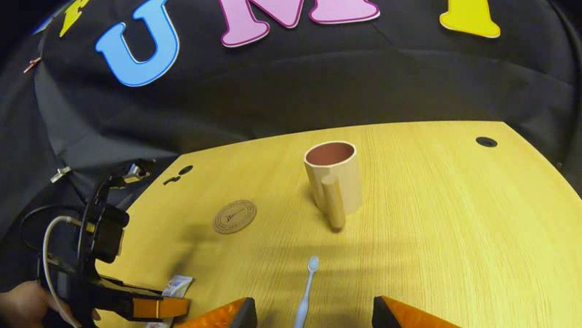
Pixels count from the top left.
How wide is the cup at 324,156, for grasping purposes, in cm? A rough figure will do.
7 centimetres wide.
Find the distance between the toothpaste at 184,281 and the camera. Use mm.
The depth is 301 millimetres.
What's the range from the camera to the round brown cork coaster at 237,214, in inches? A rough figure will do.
Roughly 17 inches from the viewpoint.
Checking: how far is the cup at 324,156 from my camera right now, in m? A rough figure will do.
0.36 metres from the camera.
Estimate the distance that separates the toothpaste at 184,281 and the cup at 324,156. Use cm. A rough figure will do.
Roughly 31 centimetres.
